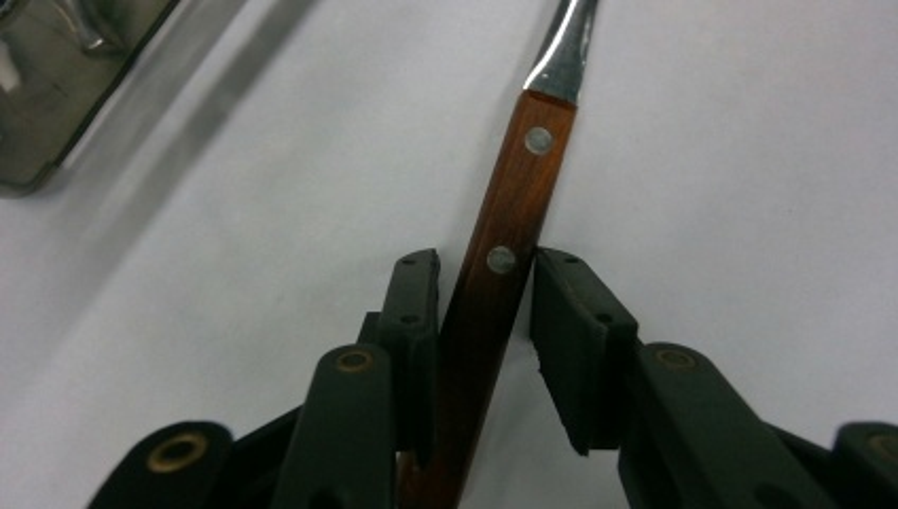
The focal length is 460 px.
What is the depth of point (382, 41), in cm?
10.7
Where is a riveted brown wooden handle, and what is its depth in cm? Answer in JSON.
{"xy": [483, 302], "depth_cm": 8.9}
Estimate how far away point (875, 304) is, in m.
0.11
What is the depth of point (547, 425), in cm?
11.0
